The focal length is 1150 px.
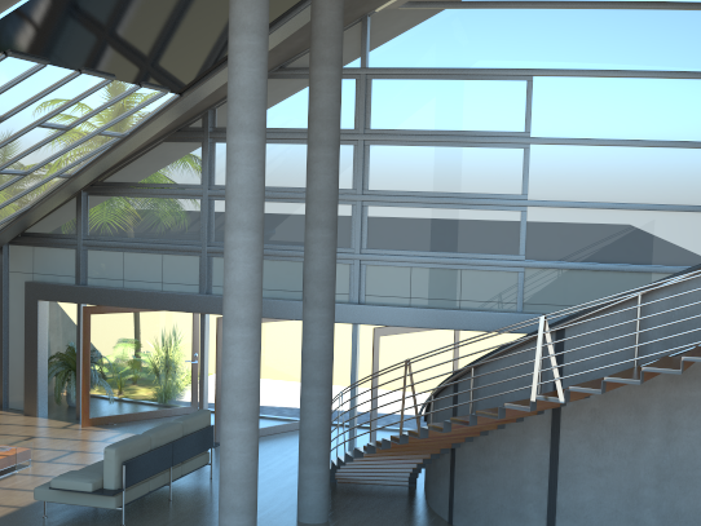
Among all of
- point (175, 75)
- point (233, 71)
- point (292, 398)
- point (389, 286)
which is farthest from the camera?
point (292, 398)

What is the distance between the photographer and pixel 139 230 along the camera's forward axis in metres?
18.6

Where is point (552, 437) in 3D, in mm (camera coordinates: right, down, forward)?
(2137, 1843, 11984)

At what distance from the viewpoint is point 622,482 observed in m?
11.5

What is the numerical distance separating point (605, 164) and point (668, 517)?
6450 mm

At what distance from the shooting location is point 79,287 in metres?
18.8

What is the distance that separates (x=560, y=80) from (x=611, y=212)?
201 centimetres

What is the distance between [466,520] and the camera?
43.1 ft

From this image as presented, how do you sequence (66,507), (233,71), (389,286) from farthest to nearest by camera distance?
(389,286), (66,507), (233,71)

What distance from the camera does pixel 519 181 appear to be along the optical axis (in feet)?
54.4

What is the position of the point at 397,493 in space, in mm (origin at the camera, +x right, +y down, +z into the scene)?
(620, 3020, 14919)

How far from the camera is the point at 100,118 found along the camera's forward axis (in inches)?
627

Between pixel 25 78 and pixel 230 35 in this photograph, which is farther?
pixel 25 78

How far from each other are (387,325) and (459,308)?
1.10 m

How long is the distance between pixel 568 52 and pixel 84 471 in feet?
28.8

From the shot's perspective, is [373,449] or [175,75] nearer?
[373,449]

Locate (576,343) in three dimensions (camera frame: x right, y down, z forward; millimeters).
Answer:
(2336, 830, 11781)

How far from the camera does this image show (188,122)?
1808cm

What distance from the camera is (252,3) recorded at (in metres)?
10.9

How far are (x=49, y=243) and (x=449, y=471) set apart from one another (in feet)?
29.5

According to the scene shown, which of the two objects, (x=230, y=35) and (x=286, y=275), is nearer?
(x=230, y=35)

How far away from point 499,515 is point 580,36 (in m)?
7.27

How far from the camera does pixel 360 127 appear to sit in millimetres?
17116
